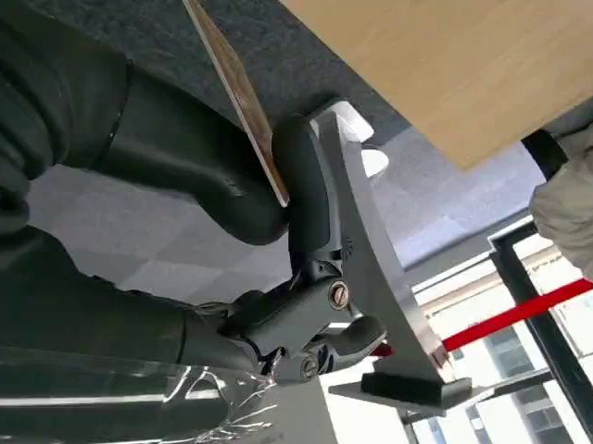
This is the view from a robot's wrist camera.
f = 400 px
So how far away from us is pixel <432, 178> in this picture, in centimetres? Its depth is about 220.4 centimetres.
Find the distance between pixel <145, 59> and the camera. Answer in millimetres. Maybe 1146 millimetres.
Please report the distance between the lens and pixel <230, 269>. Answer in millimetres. Pixel <230, 269> sits about 2445 millimetres away.
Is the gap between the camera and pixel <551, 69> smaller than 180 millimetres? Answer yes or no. No
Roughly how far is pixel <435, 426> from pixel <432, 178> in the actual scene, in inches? 99.5 inches
